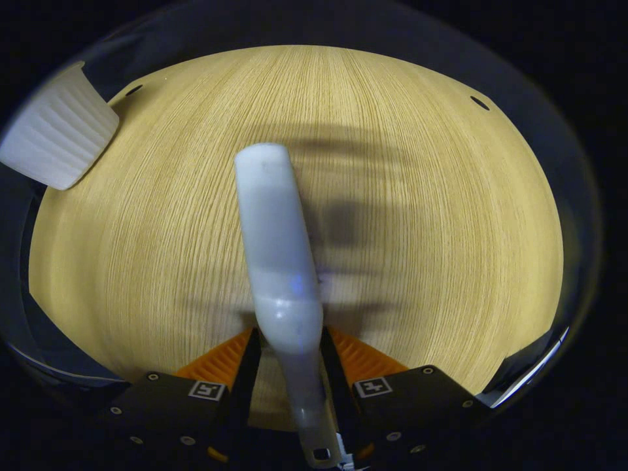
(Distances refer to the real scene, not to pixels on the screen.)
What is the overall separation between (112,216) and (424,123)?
40.0 cm

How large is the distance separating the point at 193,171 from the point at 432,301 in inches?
10.18

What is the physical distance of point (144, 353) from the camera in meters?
0.125

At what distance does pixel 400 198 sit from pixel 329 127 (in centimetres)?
10.7

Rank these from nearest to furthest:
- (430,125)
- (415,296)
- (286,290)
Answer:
(286,290)
(415,296)
(430,125)

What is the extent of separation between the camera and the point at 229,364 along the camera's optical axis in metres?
0.086

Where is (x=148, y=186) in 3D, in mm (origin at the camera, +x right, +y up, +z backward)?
(-174, 62, -166)

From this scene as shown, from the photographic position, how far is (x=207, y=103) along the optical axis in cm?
19.7

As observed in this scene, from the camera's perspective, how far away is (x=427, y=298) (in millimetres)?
153

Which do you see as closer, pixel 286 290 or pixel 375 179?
pixel 286 290

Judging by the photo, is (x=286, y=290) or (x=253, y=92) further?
(x=253, y=92)

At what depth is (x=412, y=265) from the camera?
0.159 metres

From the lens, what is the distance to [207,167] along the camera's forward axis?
0.564 ft

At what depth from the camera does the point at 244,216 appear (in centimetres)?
11.8

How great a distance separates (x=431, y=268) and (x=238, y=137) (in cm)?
22.9

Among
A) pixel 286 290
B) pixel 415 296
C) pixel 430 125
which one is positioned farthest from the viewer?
pixel 430 125

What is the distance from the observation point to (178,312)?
5.52 inches

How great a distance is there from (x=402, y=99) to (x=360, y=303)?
0.966 feet

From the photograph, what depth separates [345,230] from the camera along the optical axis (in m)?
0.163

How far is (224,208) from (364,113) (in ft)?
0.634

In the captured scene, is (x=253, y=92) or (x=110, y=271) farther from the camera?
(x=253, y=92)

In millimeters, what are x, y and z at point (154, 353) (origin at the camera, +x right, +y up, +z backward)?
(-149, -132, -127)

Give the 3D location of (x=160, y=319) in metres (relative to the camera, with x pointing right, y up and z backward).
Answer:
(-0.136, -0.087, -0.137)
